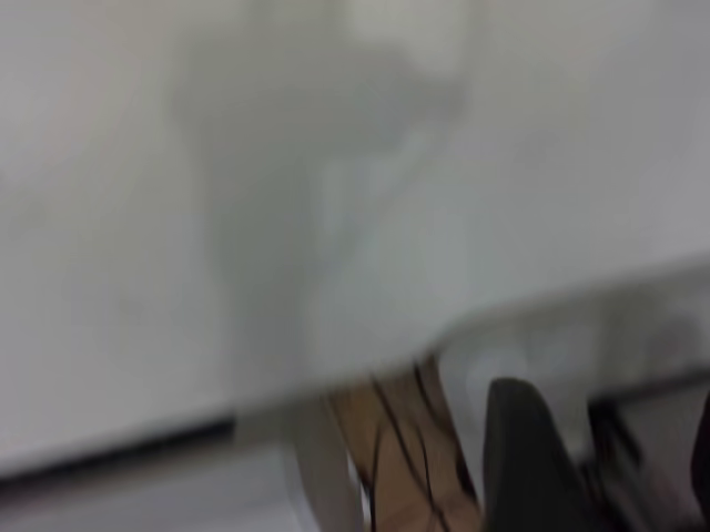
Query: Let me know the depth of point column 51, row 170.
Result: Approximately 381 millimeters
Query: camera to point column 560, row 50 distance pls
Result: Approximately 372 millimeters
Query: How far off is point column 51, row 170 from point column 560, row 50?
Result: Approximately 287 millimeters
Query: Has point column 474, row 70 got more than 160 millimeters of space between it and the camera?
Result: Yep
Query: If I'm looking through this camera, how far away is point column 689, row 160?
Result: Approximately 404 millimeters
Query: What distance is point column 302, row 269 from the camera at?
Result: Approximately 419 millimeters
